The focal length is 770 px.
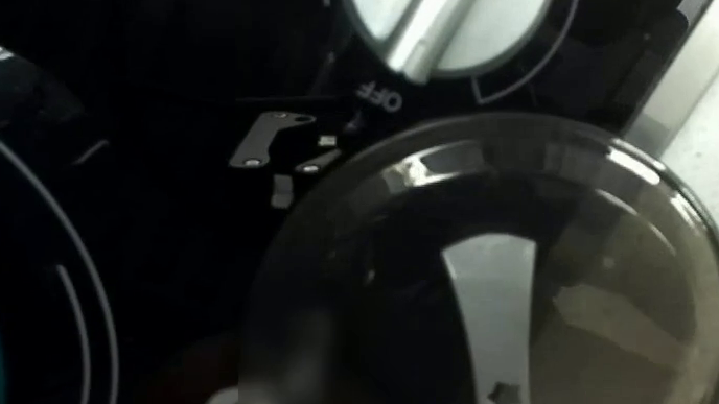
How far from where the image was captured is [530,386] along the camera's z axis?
0.168 m

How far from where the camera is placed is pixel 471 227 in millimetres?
157

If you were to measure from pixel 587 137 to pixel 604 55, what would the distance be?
0.019m

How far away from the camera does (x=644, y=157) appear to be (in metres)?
0.152

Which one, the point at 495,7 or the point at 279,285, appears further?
the point at 279,285

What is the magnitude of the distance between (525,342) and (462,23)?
0.219 feet

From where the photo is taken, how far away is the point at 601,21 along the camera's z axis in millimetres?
154

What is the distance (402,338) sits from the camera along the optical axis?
0.550ft

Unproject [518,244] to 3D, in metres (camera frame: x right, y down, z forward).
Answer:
(0.033, 0.009, 0.156)

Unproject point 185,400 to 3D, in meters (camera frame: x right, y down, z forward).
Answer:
(-0.042, 0.049, 0.186)

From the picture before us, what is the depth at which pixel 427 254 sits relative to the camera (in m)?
0.160

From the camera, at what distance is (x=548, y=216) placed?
0.511 ft

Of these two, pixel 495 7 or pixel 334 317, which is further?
pixel 334 317

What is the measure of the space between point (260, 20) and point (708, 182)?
0.339 feet

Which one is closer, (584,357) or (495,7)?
(495,7)

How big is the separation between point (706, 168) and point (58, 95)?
13.9 cm

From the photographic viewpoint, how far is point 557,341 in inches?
6.49

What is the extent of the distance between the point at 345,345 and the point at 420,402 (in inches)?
0.87

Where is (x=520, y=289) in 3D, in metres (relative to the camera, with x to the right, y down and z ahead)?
(0.034, 0.018, 0.157)

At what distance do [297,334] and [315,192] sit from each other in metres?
0.033

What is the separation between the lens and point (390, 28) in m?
0.143
